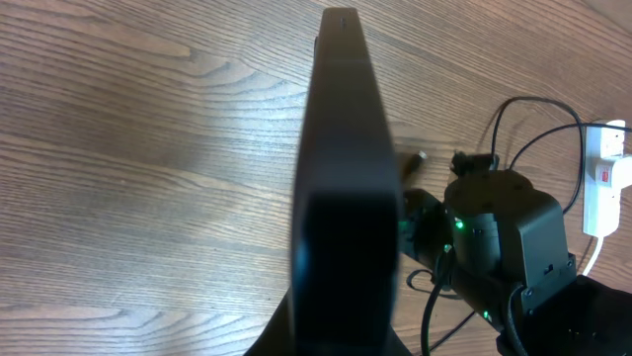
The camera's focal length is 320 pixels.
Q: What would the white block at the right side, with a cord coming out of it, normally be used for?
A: Plugging in electrical devices
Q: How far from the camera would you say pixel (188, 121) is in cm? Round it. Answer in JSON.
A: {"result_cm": 33}
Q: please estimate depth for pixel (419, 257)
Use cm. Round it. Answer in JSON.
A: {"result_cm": 33}
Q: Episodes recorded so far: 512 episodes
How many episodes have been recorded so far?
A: 512 episodes
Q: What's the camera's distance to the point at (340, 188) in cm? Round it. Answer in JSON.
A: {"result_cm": 5}
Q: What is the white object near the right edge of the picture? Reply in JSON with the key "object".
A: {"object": "power strip"}
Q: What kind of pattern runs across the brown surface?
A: Wood grain
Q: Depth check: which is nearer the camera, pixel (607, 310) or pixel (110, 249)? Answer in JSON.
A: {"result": "pixel (607, 310)"}
